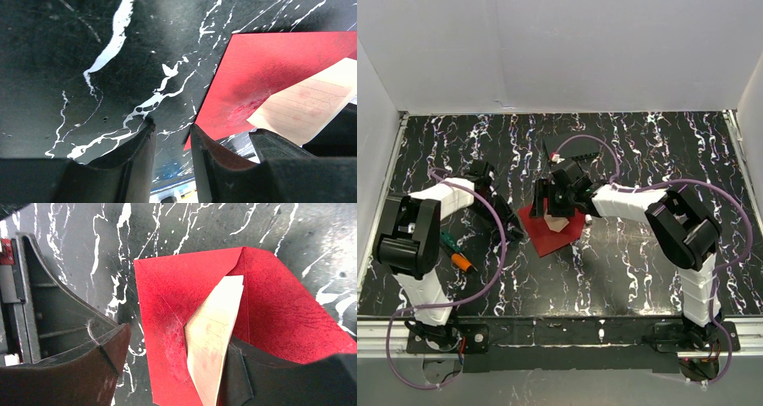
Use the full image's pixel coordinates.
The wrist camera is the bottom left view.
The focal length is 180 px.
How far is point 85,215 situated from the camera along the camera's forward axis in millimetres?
201

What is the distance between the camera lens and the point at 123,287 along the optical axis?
200 millimetres

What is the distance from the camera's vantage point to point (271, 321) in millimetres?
124

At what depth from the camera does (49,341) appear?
14.5cm

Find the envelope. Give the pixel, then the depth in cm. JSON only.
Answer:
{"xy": [286, 317], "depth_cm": 11.9}

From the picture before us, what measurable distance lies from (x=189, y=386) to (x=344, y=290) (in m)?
0.142

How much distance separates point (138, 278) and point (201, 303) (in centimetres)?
7.2

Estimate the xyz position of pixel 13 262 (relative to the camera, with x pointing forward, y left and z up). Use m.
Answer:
(0.131, 0.119, 0.032)

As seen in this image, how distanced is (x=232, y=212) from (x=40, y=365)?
136 millimetres

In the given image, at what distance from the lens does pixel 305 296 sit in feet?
0.372

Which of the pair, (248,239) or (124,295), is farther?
(124,295)

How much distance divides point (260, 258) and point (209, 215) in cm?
4.9

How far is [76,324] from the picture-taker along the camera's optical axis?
15.8cm

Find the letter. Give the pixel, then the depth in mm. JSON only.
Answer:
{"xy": [210, 347], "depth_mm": 125}

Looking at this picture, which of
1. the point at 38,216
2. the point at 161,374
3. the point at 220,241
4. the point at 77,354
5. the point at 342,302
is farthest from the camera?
the point at 38,216

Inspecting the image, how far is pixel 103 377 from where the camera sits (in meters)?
0.101

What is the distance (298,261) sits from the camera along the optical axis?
0.113 m

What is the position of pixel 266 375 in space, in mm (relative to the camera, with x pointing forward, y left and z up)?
(63, -30, -24)

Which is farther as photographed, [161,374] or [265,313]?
[161,374]
